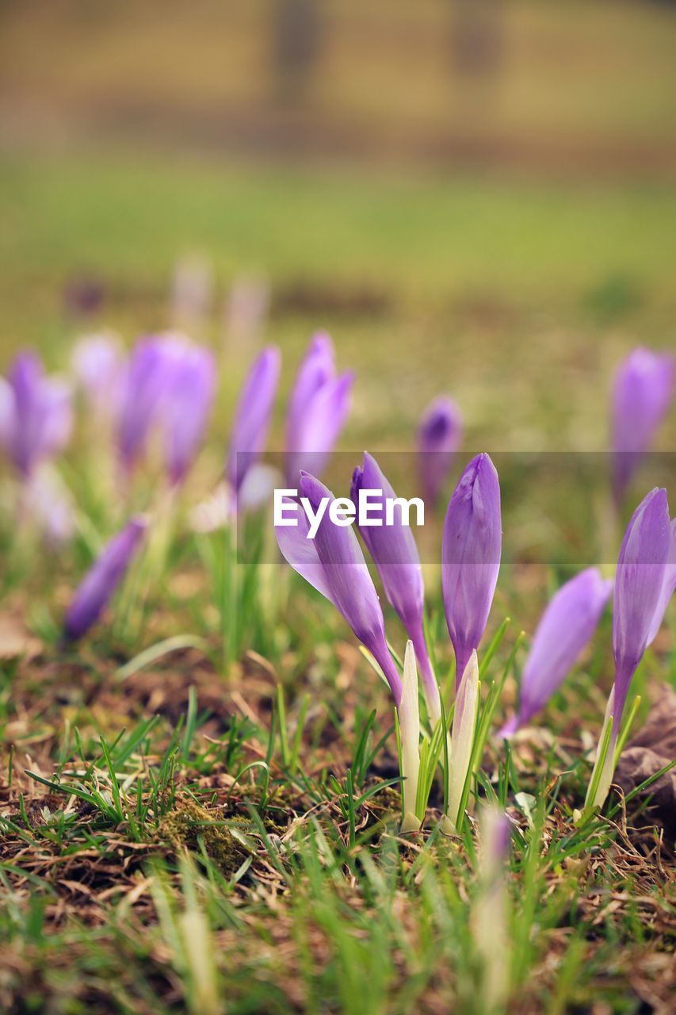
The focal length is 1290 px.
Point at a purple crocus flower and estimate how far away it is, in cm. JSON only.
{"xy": [397, 568], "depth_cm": 38.2}
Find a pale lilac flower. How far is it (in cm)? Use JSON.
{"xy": [338, 575], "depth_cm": 37.2}
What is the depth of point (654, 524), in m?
0.372
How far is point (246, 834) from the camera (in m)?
0.399
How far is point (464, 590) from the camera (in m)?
0.378
